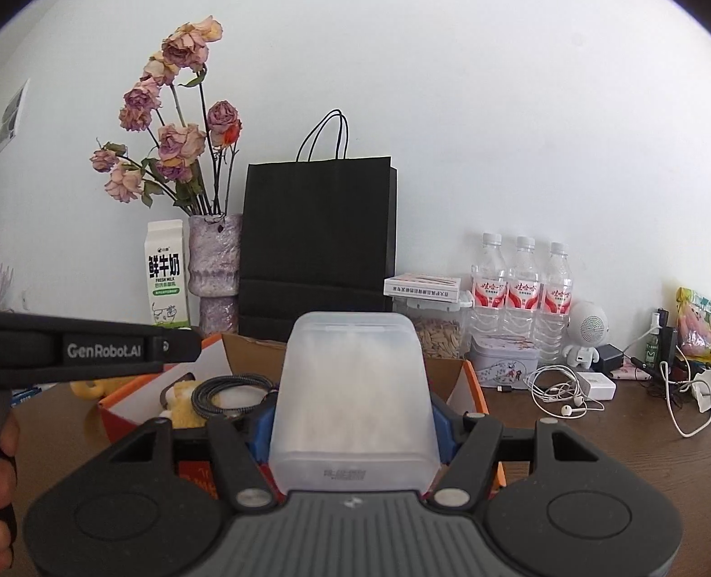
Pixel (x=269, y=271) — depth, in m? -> 0.541 meters.
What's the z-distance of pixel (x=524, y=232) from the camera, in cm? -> 54.0 centimeters.
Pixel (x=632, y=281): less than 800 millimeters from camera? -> Yep.
